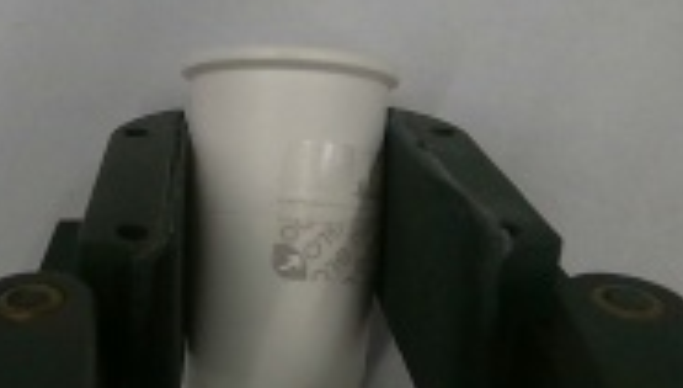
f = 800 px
Measured in 3D, the distance from the spot at x=544, y=149 to the white tube near x=282, y=338 is five centimetres.
The distance from the camera to the white tube near x=282, y=338 is nine centimetres.
Of the spot at x=204, y=382 and the spot at x=544, y=149, the more remote from the camera is the spot at x=544, y=149.
By my estimate, the spot at x=363, y=20 is twelve centimetres from the camera.
Looking through the camera, the spot at x=448, y=175 is about nine centimetres away.
The z-distance from the camera to the spot at x=64, y=201 is eleven centimetres.
Between the spot at x=227, y=208 and the spot at x=647, y=275, the greater distance from the camera belongs to the spot at x=647, y=275.
